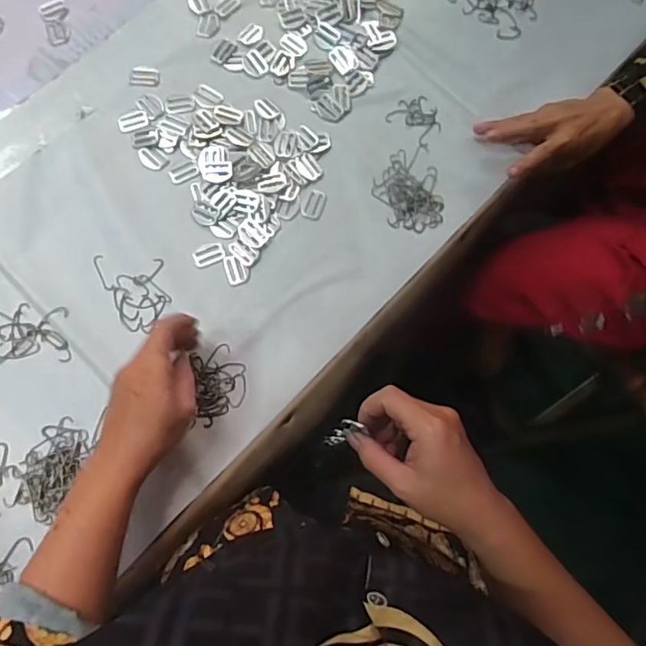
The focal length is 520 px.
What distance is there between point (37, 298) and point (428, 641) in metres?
0.468

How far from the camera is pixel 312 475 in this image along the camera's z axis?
24.61 inches

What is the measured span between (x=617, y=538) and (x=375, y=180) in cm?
128.6

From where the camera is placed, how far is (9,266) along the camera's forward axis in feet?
1.755

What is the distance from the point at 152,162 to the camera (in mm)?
573

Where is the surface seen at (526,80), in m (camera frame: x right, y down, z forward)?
(0.243, -0.290, 0.625)

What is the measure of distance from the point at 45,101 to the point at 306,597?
0.581 meters

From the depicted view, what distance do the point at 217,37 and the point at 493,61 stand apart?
1.079ft

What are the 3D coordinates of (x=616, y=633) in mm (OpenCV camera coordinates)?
(214, 226, 381)

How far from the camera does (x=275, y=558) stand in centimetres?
34.1

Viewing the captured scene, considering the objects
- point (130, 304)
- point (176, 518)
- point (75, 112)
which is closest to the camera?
point (176, 518)

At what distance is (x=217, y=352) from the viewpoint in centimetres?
52.3

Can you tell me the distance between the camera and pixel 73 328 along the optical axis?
52.4cm

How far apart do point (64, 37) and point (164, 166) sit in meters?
0.211

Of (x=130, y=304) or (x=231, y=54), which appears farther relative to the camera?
(x=231, y=54)

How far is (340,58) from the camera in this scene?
0.608 m

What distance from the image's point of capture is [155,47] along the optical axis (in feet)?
1.998

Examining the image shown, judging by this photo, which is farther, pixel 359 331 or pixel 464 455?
pixel 359 331

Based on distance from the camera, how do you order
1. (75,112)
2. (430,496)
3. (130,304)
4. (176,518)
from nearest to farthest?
1. (430,496)
2. (176,518)
3. (130,304)
4. (75,112)

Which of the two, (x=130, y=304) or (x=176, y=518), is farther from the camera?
(x=130, y=304)

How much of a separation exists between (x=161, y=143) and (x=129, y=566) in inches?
17.05

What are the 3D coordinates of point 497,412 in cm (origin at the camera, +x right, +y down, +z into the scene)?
(42.8, 21.9, 128.4)

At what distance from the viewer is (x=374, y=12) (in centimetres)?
62.5
